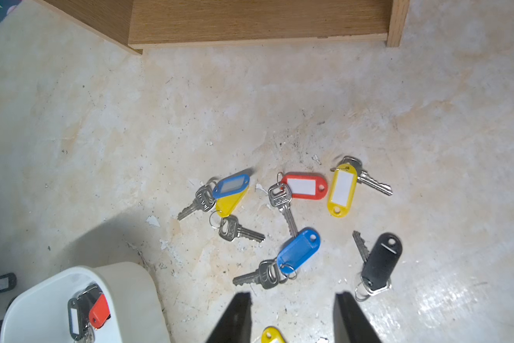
Distance the end effector must still advance to draw level with the yellow-tagged key @ x=344, y=179?
A) 10.8 centimetres B) 15.4 centimetres
=> B)
How far does the red-tagged key @ x=308, y=185 lie from the point of view of this shot?
A) 67.7 centimetres B) 108.9 centimetres C) 26.2 centimetres D) 42.1 centimetres
=> C)
Should you shift left or right to be lined up with the black-tagged key @ x=386, y=254?
A) right B) left
=> A)
